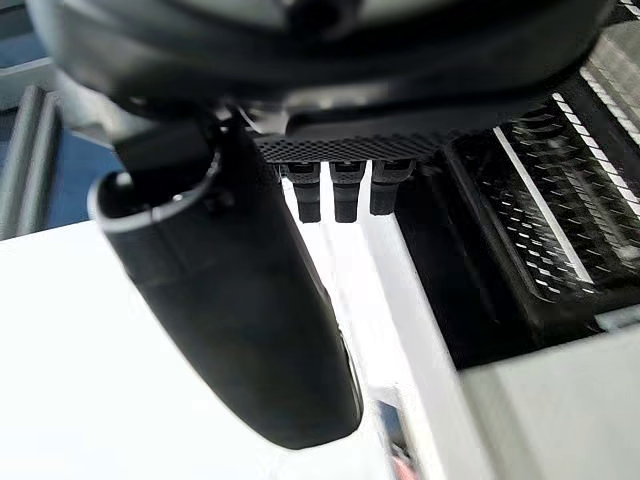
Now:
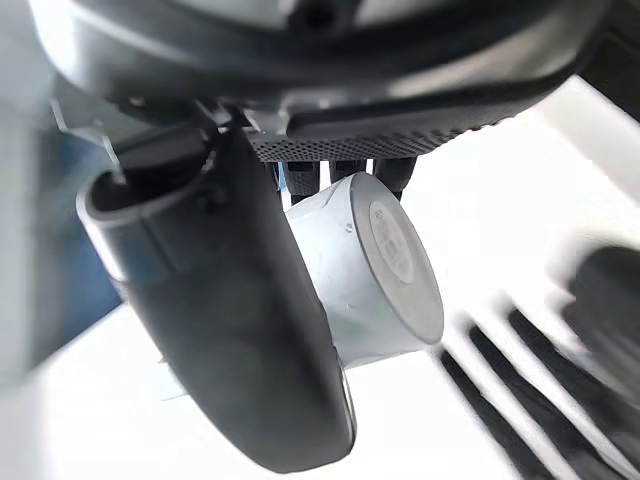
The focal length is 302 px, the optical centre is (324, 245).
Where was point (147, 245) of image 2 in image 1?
on the gripper
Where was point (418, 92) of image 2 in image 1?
on the gripper
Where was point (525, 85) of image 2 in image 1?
on the gripper
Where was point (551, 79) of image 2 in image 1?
on the gripper
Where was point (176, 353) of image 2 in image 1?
on the gripper
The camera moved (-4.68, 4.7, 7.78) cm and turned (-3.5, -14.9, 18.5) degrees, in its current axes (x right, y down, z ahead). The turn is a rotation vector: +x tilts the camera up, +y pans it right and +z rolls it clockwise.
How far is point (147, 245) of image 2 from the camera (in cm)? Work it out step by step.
Match in image 1: it moves with the camera, so can't triangulate
Estimated depth ≈ 4.6 cm
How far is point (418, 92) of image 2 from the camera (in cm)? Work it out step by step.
Match in image 1: it moves with the camera, so can't triangulate
Estimated depth ≈ 4.7 cm
